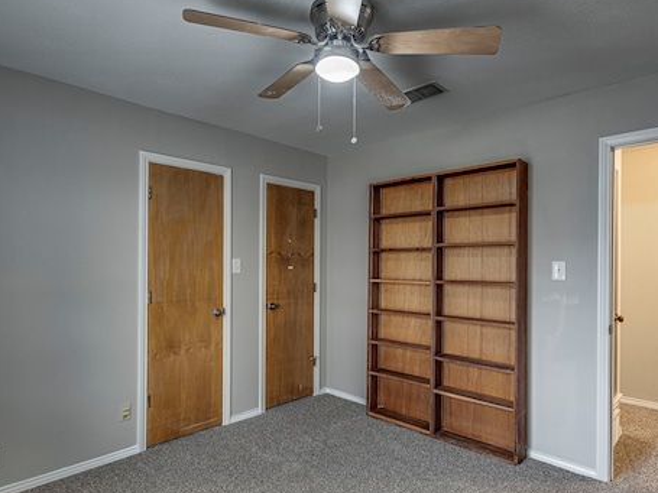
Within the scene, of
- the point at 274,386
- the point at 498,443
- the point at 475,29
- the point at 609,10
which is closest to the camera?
the point at 475,29

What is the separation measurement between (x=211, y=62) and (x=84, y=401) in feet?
7.28

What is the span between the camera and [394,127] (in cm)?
339

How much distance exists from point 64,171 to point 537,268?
10.3 ft

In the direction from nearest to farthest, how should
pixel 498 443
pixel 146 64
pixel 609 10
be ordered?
1. pixel 609 10
2. pixel 146 64
3. pixel 498 443

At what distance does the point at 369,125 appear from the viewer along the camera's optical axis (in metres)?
3.30

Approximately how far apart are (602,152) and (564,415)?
1.69 metres

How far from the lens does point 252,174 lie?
11.7ft

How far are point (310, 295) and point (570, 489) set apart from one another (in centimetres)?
250

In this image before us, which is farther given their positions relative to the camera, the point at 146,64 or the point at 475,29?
the point at 146,64

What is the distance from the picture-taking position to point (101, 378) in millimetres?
2626

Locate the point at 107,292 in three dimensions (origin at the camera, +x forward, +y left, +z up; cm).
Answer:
(268, 147, -31)

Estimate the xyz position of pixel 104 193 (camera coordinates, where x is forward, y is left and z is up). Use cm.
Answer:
(269, 149, 35)

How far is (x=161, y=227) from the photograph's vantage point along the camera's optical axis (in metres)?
2.95

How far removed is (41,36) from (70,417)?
84.8 inches

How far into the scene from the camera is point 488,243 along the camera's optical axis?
9.46 feet

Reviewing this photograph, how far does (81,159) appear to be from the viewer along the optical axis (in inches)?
102

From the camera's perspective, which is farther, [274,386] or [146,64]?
[274,386]

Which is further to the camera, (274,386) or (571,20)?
(274,386)

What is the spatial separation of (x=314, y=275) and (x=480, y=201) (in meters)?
1.73

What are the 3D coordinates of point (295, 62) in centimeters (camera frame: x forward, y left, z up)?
(229, 19, 100)

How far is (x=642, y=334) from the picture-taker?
3.86m

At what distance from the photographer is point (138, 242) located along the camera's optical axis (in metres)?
2.83
